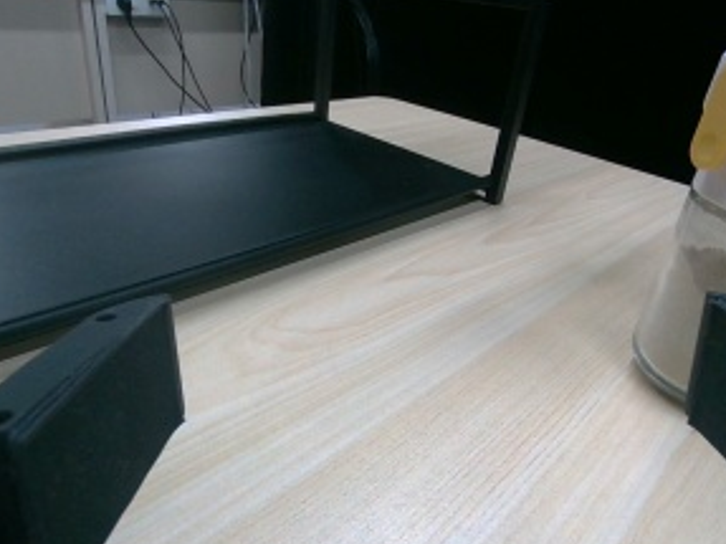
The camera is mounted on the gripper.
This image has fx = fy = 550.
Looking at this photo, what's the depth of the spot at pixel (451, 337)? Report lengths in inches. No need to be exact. about 9 inches
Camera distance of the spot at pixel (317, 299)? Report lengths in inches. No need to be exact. about 10 inches
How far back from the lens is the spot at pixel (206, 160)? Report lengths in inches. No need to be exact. about 15 inches
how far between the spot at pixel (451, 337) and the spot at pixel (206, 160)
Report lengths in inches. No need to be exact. about 9 inches
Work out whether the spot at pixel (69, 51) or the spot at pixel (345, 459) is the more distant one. the spot at pixel (69, 51)
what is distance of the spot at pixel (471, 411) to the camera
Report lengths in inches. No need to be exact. about 8 inches
